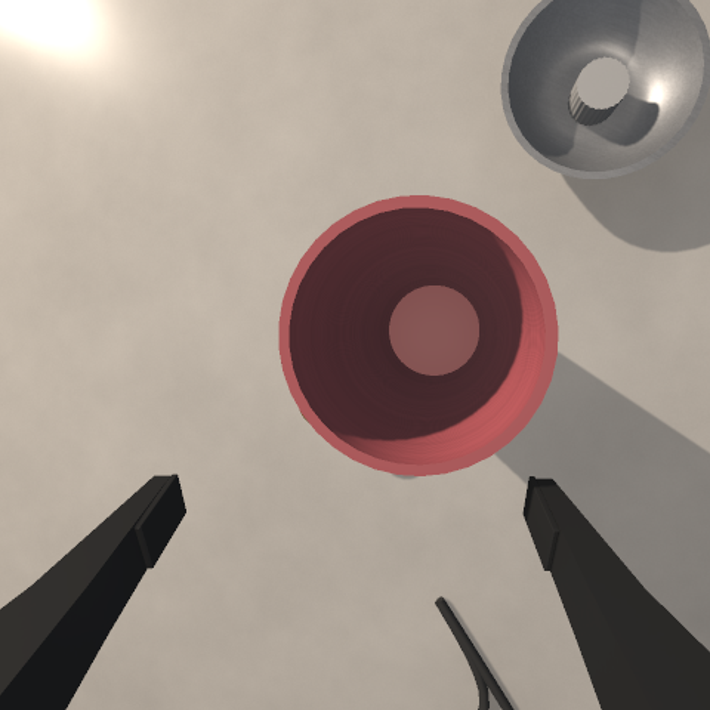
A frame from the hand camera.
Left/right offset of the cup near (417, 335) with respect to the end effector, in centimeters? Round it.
Something like 2 centimeters to the right.

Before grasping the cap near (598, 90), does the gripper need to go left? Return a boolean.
False

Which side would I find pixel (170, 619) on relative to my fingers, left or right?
Left.

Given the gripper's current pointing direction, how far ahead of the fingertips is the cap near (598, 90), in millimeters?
109 millimeters from the fingertips.

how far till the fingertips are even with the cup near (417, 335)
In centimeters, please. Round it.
Approx. 10 centimeters.

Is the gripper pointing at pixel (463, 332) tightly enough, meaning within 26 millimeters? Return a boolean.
False

